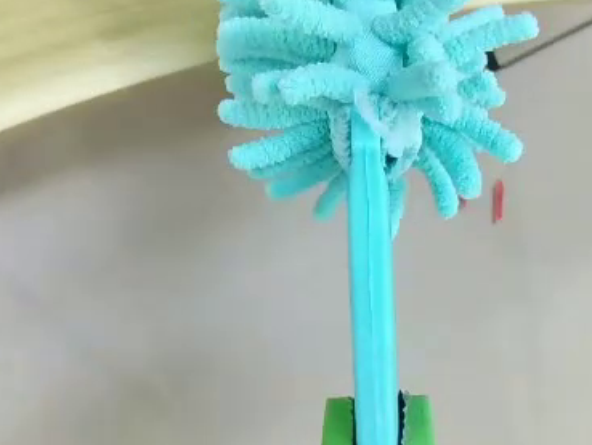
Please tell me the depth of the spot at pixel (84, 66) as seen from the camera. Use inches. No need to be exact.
8 in.
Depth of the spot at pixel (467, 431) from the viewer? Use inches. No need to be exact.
16 in.
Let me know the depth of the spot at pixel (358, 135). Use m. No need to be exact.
0.13 m.
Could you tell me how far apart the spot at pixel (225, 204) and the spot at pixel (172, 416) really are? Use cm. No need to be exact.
14 cm.
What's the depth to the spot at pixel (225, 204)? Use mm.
369 mm.
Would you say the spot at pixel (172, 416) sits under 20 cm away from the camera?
No.
